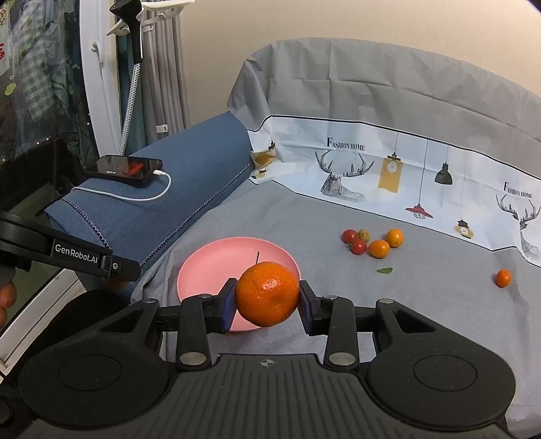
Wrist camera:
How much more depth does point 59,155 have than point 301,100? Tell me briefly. 69.0 cm.
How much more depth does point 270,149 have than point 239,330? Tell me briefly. 38.2 cm.
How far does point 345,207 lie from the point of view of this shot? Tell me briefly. Roughly 60.4 cm.
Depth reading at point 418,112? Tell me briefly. Looks like 57.4 cm.
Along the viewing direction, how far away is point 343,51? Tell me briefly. Estimated at 59.3 cm.
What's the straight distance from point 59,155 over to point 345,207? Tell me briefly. ~200.3 cm
